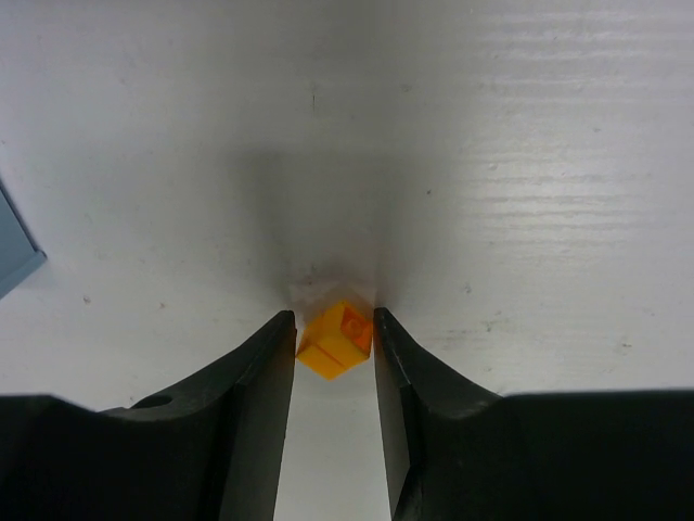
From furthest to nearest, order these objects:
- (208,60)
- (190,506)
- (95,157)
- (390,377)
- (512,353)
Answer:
(512,353) → (95,157) → (208,60) → (390,377) → (190,506)

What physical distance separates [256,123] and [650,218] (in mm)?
110

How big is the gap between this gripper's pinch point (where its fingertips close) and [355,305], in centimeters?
0.9

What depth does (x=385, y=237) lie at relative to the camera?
5.18 inches

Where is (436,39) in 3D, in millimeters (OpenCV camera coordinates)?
(20, -51, 98)

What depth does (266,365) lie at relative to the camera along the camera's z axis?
3.79 inches

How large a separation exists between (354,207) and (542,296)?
0.067 m

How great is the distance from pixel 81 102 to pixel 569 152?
13.3 cm

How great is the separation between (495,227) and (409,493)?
0.263ft

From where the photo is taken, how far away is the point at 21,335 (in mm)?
190

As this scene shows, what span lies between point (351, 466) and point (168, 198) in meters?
0.159

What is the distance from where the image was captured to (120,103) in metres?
0.117

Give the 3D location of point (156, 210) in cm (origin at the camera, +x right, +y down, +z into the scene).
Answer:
(-6.2, -1.7, 13.8)

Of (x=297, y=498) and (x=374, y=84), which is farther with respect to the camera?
(x=297, y=498)

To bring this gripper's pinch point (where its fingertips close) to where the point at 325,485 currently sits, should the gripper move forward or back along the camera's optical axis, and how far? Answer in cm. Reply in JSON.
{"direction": "forward", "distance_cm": 8.4}

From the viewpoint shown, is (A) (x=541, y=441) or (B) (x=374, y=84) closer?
(A) (x=541, y=441)

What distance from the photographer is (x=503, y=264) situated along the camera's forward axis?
13.1 cm

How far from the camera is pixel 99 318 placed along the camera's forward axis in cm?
17.4

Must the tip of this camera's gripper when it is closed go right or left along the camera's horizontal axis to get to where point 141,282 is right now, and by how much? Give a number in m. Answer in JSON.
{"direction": "left", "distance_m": 0.072}

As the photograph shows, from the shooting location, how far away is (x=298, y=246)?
0.138 m

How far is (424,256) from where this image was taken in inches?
5.26

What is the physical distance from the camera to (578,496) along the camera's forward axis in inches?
1.16

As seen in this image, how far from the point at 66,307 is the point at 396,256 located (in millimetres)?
137

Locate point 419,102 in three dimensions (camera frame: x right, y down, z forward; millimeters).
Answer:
(17, -40, 106)

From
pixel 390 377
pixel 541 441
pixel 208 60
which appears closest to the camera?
pixel 541 441

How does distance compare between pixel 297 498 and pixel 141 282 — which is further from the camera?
pixel 297 498

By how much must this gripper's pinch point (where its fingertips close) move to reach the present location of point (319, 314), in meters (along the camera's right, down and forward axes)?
(-0.006, -0.001, 0.006)
